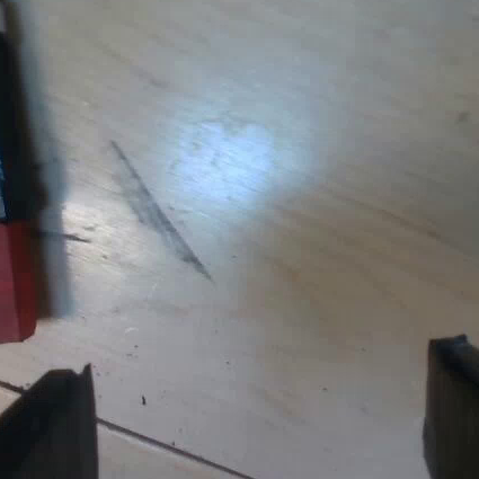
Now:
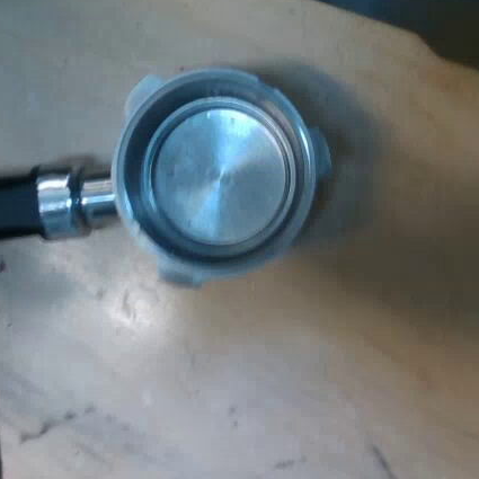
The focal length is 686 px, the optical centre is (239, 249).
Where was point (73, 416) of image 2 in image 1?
out of view
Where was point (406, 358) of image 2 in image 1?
[114, 61]
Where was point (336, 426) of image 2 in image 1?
[63, 129]
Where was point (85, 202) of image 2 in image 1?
out of view
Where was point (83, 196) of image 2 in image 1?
out of view
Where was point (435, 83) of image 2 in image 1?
out of view
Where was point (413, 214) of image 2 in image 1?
out of view
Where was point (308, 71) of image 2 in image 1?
out of view
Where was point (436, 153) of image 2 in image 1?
out of view
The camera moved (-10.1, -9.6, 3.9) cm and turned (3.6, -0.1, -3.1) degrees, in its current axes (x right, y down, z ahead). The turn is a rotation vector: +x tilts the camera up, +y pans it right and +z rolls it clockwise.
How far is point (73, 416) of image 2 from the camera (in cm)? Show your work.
Same point in image 1: out of view, so can't triangulate
Depth ≈ 25.4 cm
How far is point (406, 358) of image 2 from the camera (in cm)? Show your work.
Same point in image 1: (114, 61)
Lens distortion: small
With the camera's turn undone = (114, 61) rotated by (-3.6, 0.1, 3.1) degrees = (126, 100)
Parallax in x = 126 − 406 = -280 px
Pixels from centre = 126 − 239 = -113 px
Depth = (focal length × move right − pixels from centre × move ahead) ÷ parallax = (686 × (-10.1) − (-113) × 3.9) ÷ (-280) = (-6928.6 − (-440.7)) ÷ (-280) = -6487.9 ÷ (-280) = 23.2 cm
